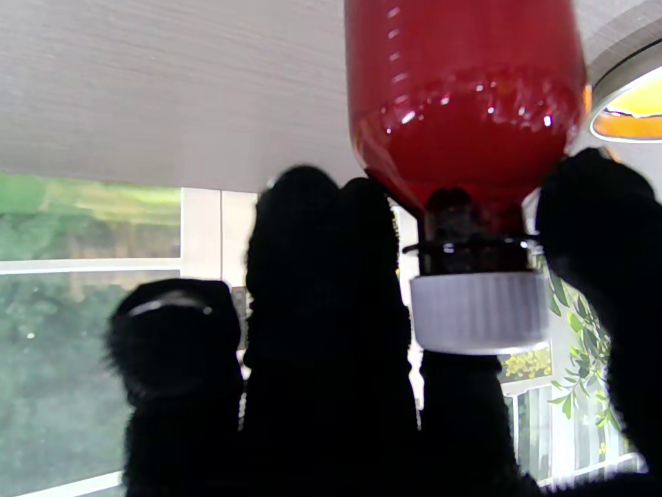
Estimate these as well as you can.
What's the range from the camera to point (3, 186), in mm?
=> 371 millimetres
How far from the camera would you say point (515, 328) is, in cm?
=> 7 centimetres
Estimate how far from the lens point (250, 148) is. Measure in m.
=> 0.33 metres
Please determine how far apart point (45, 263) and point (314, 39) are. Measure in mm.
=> 353 millimetres
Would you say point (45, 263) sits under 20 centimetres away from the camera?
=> no
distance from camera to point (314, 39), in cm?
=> 19 centimetres
